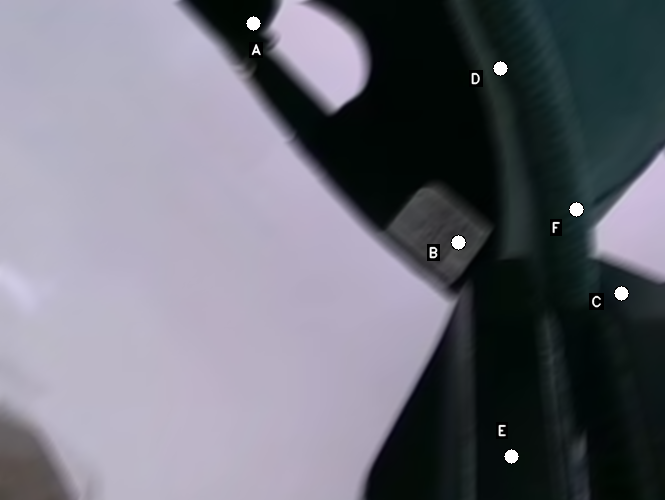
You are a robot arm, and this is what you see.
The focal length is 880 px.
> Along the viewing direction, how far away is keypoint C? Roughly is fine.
Keypoint C sits about 0.08 meters away.
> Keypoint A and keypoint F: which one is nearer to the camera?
Should be keypoint F.
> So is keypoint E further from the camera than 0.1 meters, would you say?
no
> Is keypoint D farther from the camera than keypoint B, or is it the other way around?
Keypoint B is the farther one.
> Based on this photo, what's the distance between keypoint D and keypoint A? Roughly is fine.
Best guess: 0.13 meters.
